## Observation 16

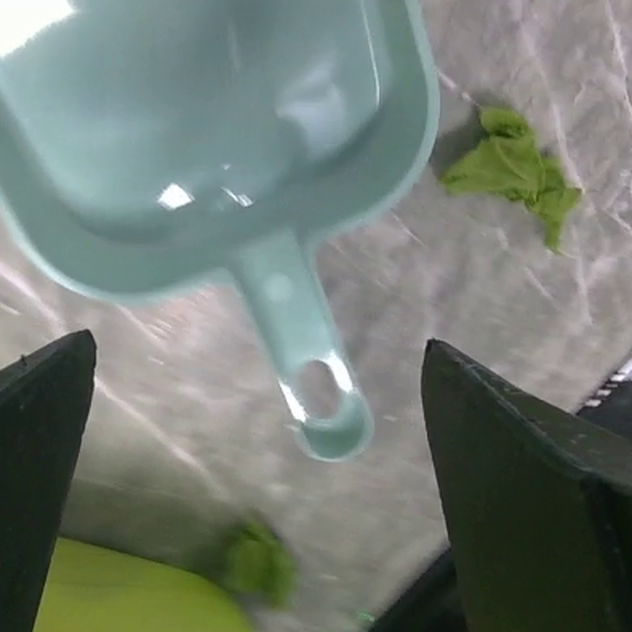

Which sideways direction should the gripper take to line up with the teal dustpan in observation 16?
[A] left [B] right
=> A
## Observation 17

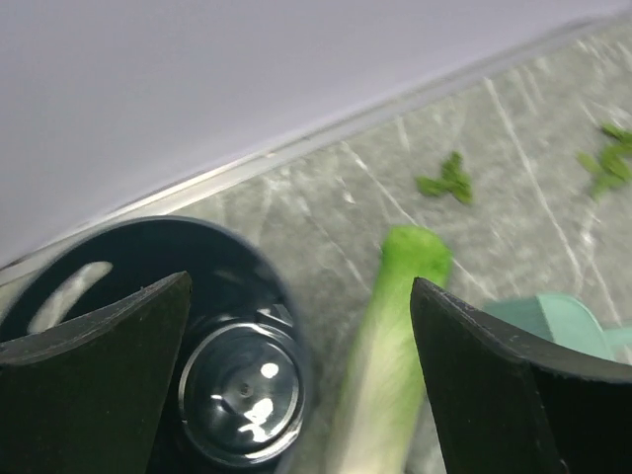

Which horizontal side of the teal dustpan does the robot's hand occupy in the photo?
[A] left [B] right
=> A
